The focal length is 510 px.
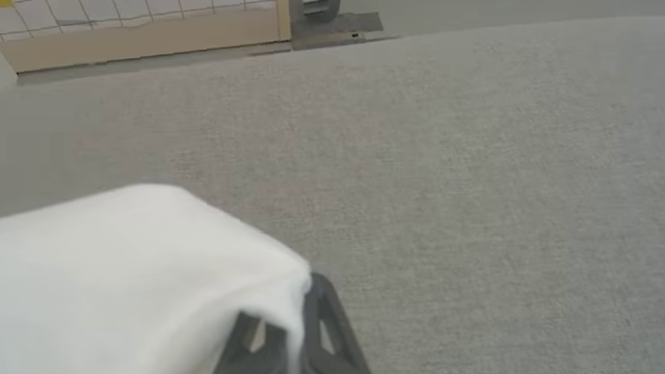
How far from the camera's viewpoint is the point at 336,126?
0.909 feet

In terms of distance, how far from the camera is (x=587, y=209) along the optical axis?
0.247m

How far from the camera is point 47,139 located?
27.0 centimetres

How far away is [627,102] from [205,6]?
0.622 m

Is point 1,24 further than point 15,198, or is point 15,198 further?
point 1,24

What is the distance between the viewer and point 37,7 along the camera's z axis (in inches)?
28.45

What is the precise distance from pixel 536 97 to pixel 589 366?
15.0cm

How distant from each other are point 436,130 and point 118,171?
0.541 ft

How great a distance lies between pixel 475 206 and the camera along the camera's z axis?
24.5cm

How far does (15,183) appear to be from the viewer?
24.8 cm

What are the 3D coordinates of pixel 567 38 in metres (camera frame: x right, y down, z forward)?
(0.140, -0.087, 0.332)

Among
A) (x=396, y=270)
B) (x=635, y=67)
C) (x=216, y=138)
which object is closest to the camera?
(x=396, y=270)

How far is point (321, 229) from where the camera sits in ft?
0.768

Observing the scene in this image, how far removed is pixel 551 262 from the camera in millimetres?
229

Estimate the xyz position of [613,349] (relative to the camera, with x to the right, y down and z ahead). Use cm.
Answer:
(11.0, 6.4, 20.6)

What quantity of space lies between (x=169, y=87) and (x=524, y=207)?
204mm

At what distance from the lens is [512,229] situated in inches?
9.38

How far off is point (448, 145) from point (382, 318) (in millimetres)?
102

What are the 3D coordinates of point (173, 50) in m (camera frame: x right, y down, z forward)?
(-0.253, -0.217, 0.815)

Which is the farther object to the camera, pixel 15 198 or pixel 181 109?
pixel 181 109

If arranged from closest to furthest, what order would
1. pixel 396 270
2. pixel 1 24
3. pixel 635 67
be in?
pixel 396 270, pixel 635 67, pixel 1 24

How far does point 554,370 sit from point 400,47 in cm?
20.9

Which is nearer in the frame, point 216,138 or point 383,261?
point 383,261
